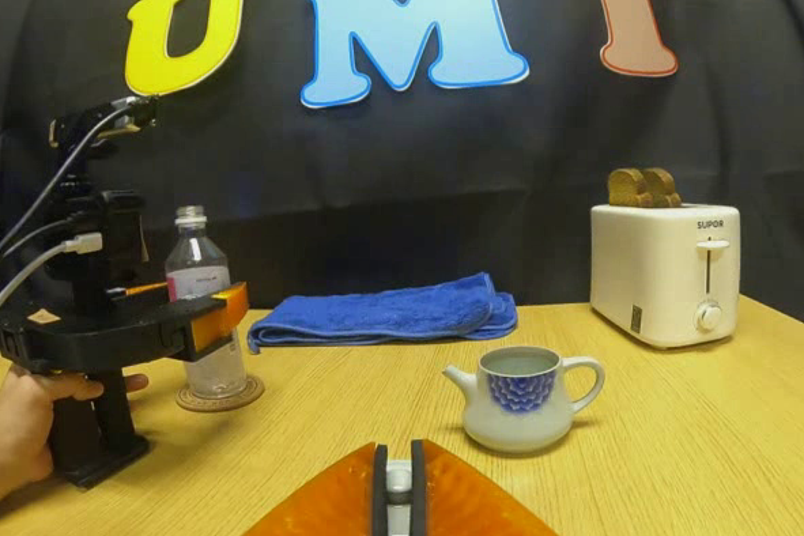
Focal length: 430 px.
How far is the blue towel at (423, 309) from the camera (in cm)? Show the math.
Real span ≈ 34.6 cm
Edges: (261, 319), (514, 304)
Span in the image = √((514 − 261)² + (319 − 304)²) = 253 px
Distance = focal length × real span / span in the image = 430 × 34.6 / 253 = 58.8 cm
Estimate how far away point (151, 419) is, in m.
0.323
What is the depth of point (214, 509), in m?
0.207
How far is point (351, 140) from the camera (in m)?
0.642
